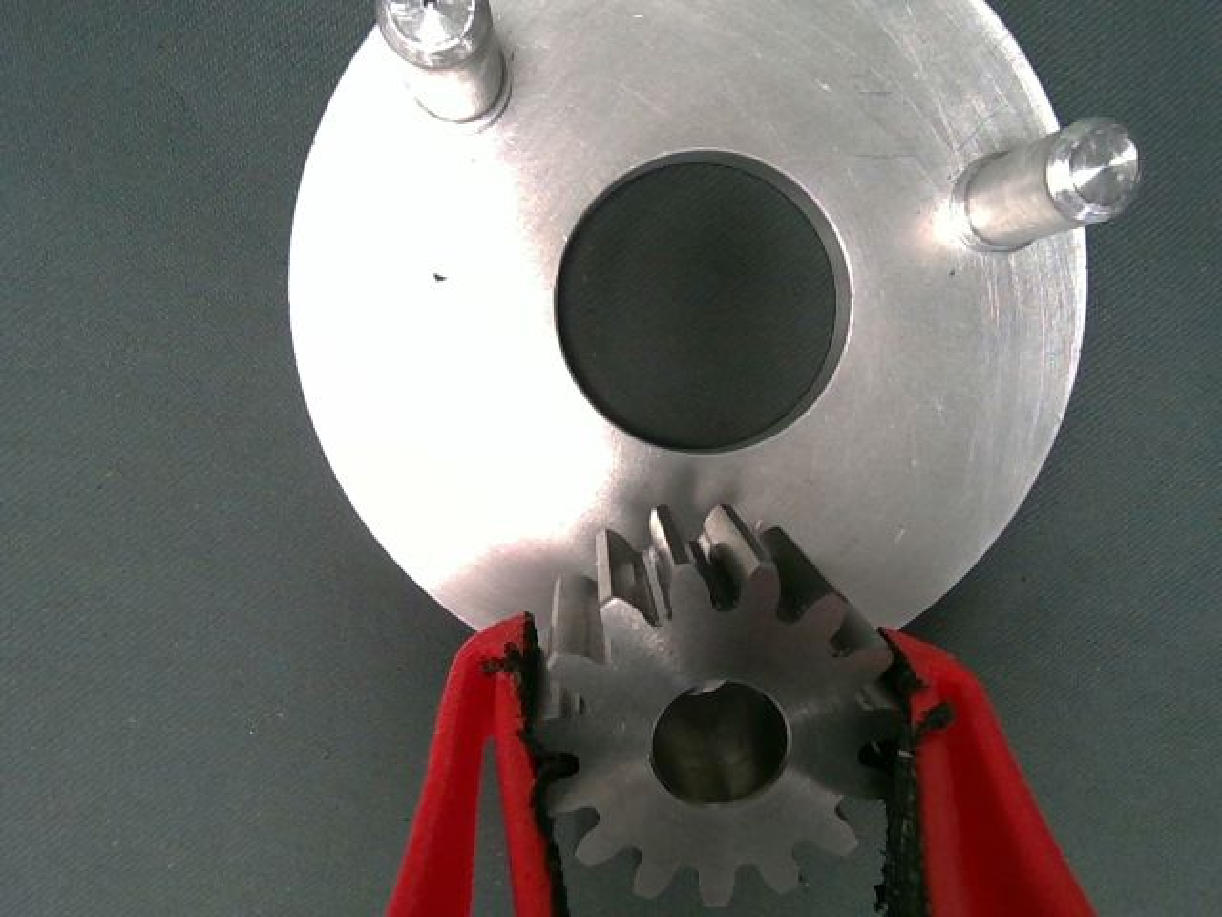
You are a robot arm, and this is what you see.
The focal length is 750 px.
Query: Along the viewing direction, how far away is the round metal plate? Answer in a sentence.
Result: Measured from the camera, the round metal plate is 122 mm away.
